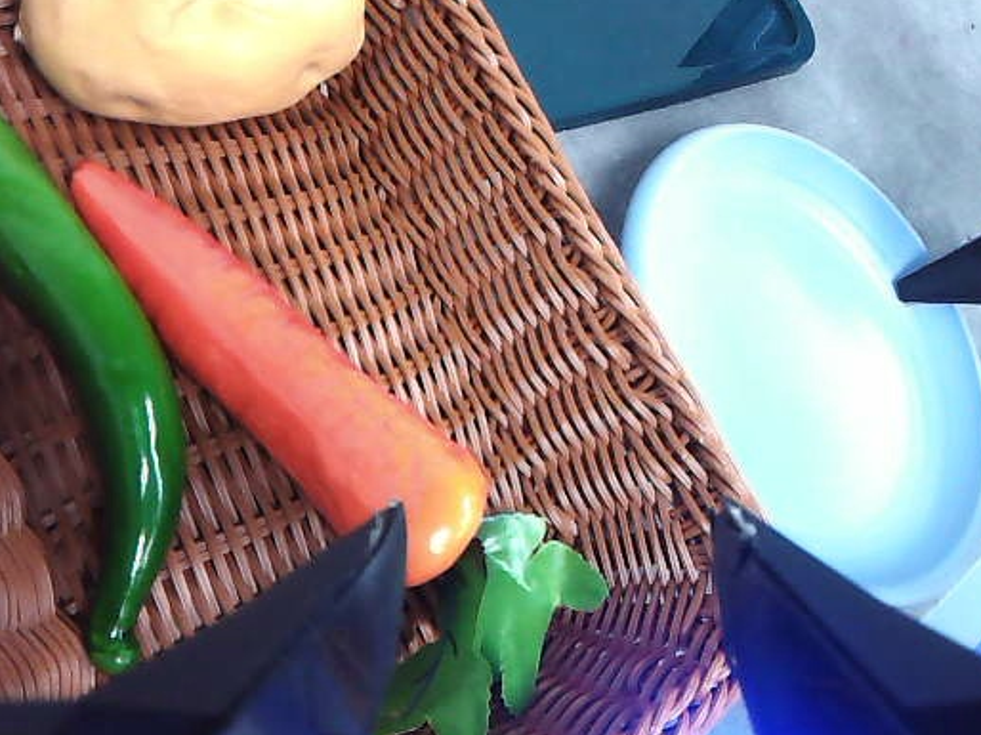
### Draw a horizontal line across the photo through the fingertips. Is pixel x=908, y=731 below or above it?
Below

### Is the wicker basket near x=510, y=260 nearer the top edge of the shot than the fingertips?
Yes

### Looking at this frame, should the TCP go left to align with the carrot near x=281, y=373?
Yes

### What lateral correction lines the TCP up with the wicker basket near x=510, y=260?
Left by 1.7 centimetres

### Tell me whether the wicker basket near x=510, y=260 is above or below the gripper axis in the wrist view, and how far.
Up by 0.4 centimetres

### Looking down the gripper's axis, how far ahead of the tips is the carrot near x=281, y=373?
10.2 centimetres

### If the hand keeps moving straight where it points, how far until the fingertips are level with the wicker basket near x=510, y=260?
16.2 centimetres

